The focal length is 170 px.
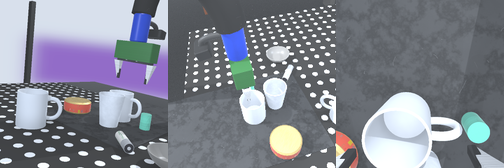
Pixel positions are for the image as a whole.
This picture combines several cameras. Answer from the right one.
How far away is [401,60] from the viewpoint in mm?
244

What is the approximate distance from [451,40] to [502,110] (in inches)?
4.86

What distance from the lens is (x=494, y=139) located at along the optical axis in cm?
25.4

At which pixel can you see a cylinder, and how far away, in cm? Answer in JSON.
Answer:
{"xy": [475, 127], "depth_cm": 21.1}

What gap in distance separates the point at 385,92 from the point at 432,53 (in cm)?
8.7

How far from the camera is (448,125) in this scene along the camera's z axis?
0.728ft

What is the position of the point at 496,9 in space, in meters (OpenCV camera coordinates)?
(0.102, -0.099, 0.228)

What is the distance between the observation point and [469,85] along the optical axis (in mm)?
244

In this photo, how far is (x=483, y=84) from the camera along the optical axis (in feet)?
0.80

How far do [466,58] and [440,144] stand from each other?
0.13 metres

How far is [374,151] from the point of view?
19.2 centimetres

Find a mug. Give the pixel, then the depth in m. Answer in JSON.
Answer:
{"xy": [404, 132], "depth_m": 0.254}

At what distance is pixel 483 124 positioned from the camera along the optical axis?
0.688 feet

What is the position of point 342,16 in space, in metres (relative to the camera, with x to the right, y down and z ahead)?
(-0.106, -0.092, 0.239)

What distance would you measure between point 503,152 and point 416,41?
0.675ft

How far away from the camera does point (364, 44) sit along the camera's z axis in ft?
0.80
